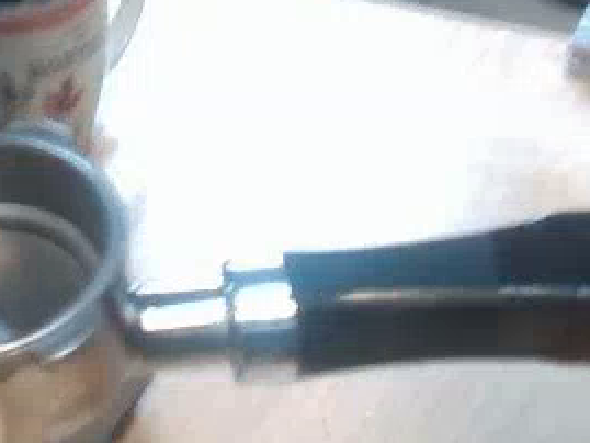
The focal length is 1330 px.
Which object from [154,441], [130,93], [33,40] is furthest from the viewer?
[130,93]

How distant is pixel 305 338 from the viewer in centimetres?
30.2

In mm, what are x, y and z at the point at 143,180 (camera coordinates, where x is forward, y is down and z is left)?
(595, -18, 68)

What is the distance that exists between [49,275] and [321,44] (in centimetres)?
37.9

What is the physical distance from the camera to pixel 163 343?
12.00 inches

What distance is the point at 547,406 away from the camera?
19.47 inches

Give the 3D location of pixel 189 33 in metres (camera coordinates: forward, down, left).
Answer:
(0.693, -0.098, 0.055)

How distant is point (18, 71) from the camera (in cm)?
54.8

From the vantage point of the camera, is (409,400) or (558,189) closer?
(409,400)

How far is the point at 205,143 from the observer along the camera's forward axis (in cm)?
61.8

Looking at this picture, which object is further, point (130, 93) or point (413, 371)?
point (130, 93)

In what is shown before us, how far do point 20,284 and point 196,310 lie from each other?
49 millimetres

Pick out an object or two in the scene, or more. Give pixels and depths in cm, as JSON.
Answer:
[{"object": "handle", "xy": [466, 292], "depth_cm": 29.7}, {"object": "mug", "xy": [20, 25], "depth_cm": 53.1}]

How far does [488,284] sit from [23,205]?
0.12m

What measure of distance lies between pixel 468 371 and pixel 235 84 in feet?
0.70

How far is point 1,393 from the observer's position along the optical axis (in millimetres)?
299

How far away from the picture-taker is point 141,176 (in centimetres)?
59.8

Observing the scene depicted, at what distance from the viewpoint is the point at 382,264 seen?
30.5 centimetres
